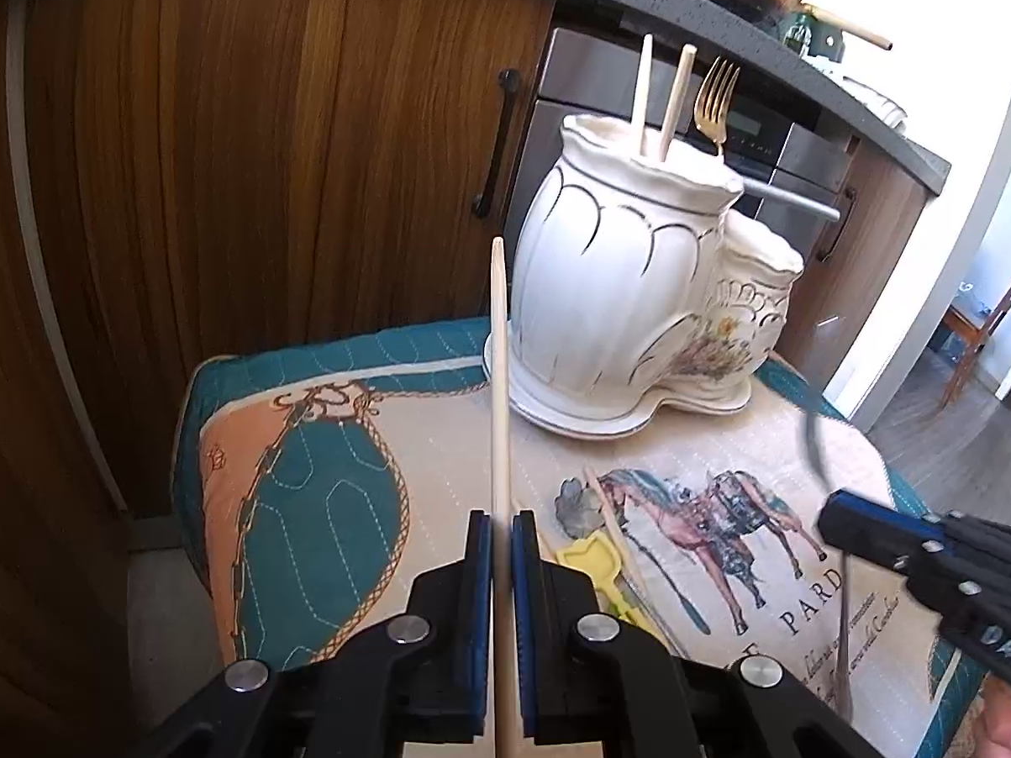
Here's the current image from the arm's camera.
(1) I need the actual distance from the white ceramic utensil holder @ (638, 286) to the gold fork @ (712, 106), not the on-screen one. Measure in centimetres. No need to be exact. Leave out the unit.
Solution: 19
